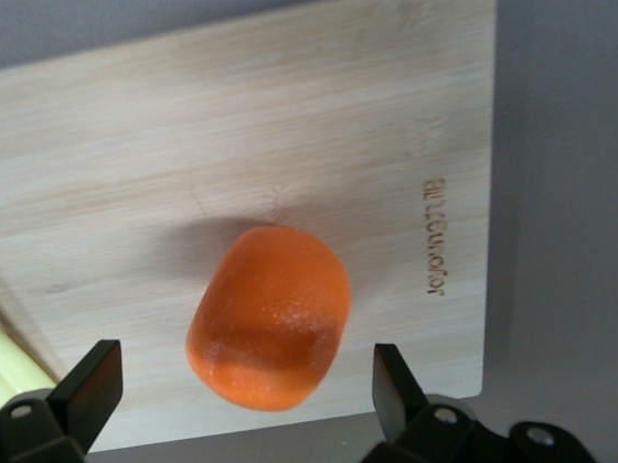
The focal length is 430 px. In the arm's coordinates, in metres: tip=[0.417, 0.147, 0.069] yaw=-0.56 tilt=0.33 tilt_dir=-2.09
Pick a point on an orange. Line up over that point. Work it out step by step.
Orange: at (269, 319)
Spot straight below the gripper: (248, 366)
Error right in the picture ≈ 0.009 m
Error up in the picture ≈ 0.023 m
Picture right, in the arm's axes = (cos(yaw), sin(yaw)) = (cos(-0.56), sin(-0.56)) = (0.847, -0.531)
Picture up, in the arm's axes = (-sin(yaw), cos(yaw)) = (0.531, 0.847)
Move = error right × picture right + error up × picture up = 0.009 × (0.847, -0.531) + 0.023 × (0.531, 0.847) = (0.020, 0.015) m
New position = tip + move = (0.417, 0.147) + (0.020, 0.015) = (0.437, 0.162) m
Length of the move = √(0.020² + 0.015²) = 0.025 m
Lined up already (within 0.02 m)? 0.025 ≥ 0.02, so no
